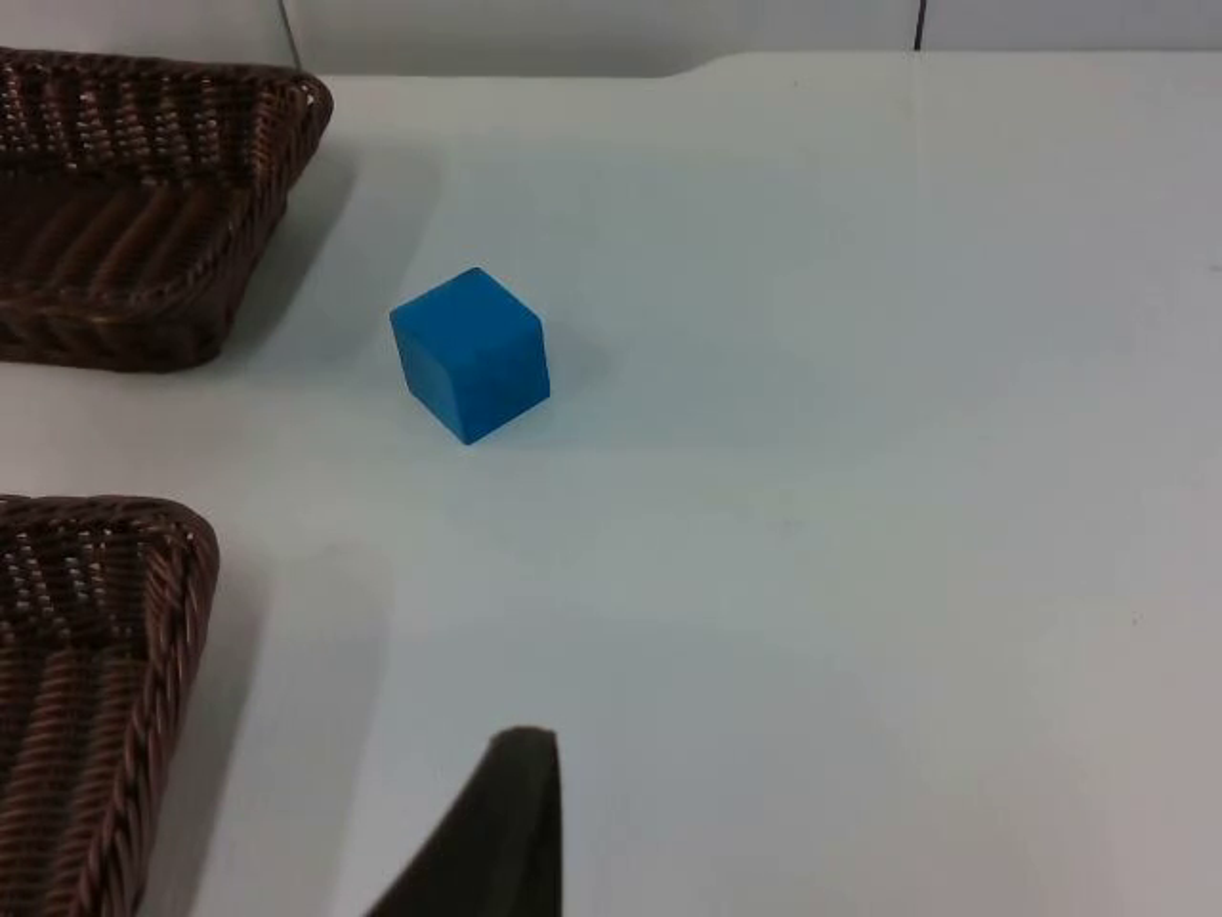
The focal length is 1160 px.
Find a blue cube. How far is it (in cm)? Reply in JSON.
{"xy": [468, 342], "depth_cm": 49.9}
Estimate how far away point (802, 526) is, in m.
0.486
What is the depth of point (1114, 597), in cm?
45.5
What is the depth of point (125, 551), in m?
0.428
